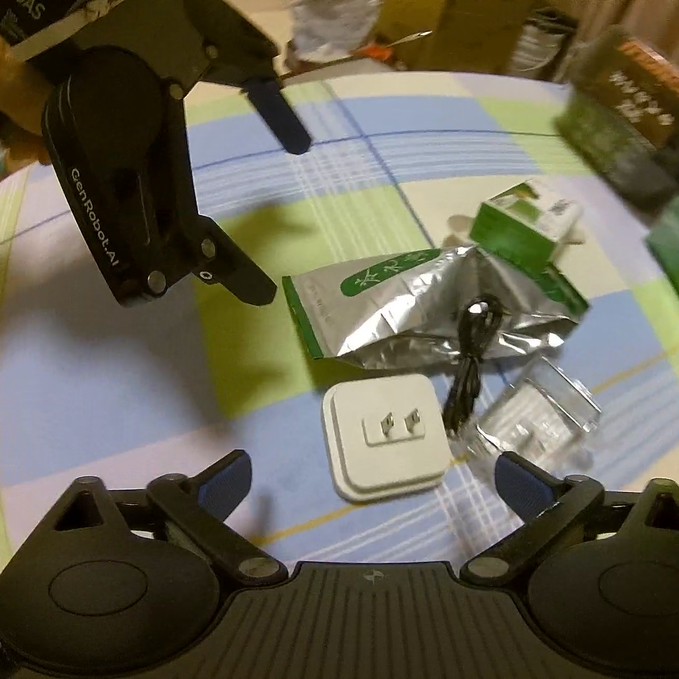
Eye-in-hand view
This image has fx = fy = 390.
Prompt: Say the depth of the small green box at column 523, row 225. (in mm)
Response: Its depth is about 225 millimeters.

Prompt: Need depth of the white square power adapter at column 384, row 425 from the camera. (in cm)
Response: Estimated at 19 centimeters.

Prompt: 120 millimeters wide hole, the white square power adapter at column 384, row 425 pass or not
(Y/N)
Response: Y

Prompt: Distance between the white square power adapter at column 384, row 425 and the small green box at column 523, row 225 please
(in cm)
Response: My estimate is 15 centimeters.

